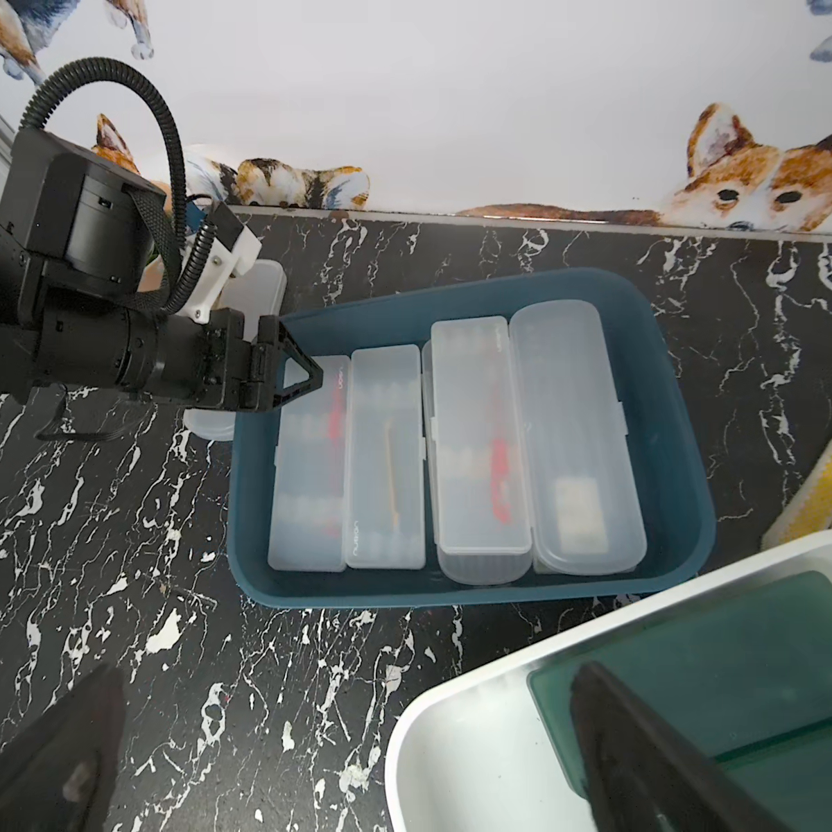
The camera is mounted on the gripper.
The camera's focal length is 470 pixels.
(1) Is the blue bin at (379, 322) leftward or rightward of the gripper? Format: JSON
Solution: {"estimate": "right"}
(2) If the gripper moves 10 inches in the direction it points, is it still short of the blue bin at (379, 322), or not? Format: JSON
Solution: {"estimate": true}
